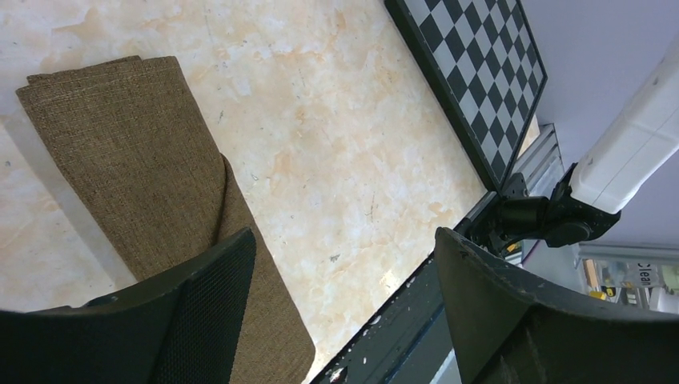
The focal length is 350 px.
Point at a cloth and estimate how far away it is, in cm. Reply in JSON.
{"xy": [114, 112], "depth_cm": 18.9}
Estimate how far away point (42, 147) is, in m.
0.189
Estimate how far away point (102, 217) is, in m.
0.186
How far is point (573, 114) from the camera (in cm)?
68.1
